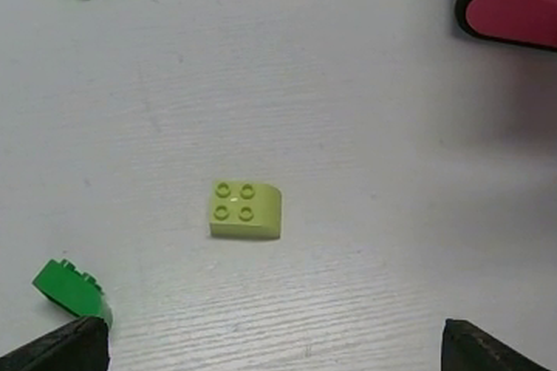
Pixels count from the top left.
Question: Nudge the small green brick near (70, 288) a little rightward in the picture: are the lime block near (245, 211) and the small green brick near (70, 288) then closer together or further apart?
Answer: Closer together.

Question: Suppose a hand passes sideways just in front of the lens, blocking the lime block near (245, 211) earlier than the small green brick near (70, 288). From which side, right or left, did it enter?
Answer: Right.

